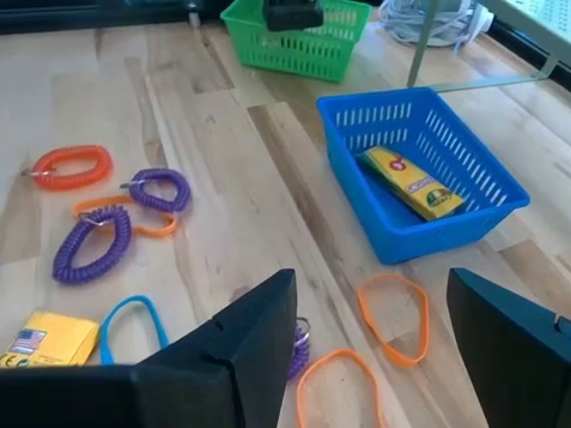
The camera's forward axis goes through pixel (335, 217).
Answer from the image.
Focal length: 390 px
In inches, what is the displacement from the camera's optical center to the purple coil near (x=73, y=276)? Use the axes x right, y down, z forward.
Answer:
[-6.9, 1.6, 9.8]
